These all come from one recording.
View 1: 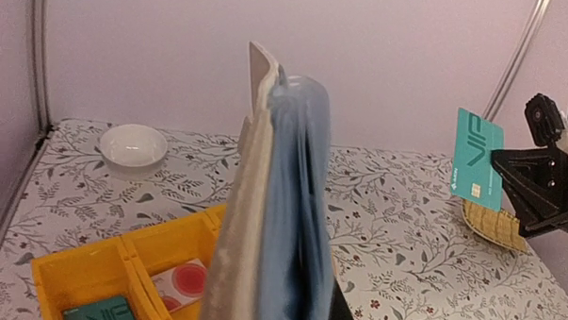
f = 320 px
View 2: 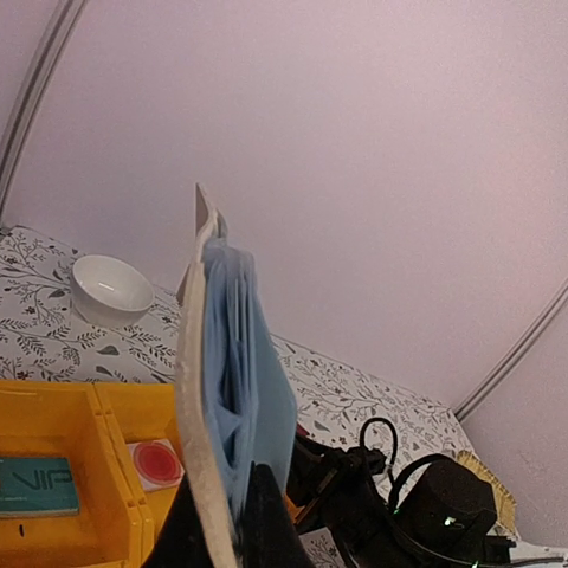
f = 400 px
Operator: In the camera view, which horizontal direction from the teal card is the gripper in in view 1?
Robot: left
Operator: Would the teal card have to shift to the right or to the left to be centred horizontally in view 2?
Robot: right
